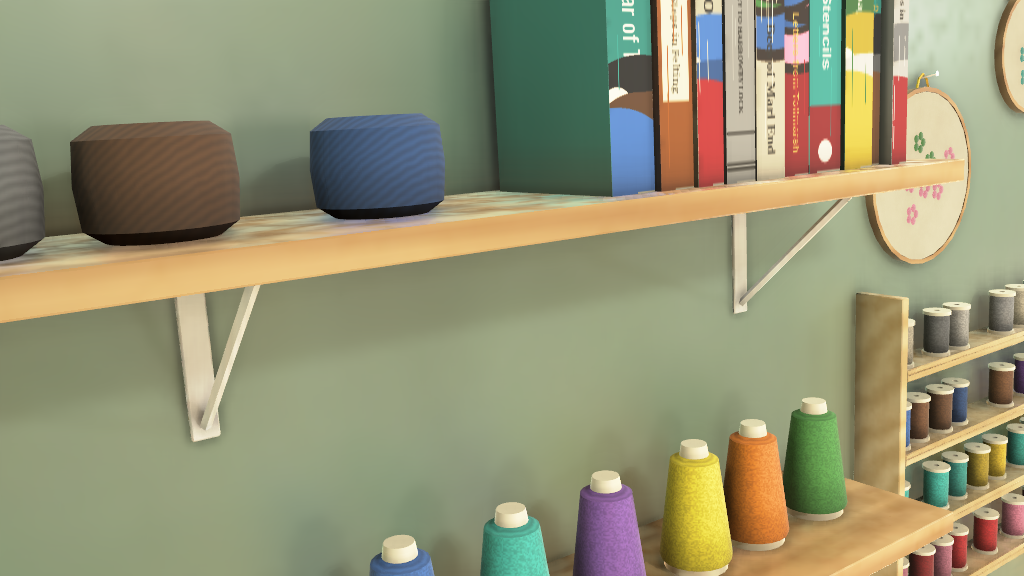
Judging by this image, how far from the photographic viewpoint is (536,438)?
2.689 ft

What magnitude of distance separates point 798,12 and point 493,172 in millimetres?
270

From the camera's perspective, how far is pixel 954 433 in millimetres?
1125

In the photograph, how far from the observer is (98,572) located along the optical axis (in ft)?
2.02

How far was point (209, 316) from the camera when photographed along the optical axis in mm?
638

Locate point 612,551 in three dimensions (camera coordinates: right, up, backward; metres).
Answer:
(0.079, -0.207, -0.729)

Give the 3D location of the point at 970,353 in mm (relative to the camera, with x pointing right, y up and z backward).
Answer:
(553, -79, -1123)

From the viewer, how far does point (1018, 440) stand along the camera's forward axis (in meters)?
1.27

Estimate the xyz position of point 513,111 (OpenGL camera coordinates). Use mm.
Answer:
(1, 136, -719)

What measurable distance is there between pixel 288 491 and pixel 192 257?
0.952 ft

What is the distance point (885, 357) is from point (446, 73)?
2.054ft

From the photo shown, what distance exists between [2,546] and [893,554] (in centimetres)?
72.1

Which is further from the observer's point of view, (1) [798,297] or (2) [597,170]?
(1) [798,297]

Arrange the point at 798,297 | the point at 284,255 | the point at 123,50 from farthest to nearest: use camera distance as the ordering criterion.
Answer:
the point at 798,297, the point at 123,50, the point at 284,255

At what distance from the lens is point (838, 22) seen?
2.481 feet

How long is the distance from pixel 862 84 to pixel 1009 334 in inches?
23.53

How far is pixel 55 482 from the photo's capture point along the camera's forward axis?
1.944ft

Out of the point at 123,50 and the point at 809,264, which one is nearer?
the point at 123,50

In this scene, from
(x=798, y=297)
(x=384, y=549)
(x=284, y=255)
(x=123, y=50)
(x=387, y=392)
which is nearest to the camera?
(x=284, y=255)

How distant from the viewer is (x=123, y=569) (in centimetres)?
62.3

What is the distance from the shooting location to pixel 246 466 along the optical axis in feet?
2.19

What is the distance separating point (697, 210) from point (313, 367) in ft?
0.99

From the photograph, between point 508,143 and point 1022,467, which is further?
point 1022,467
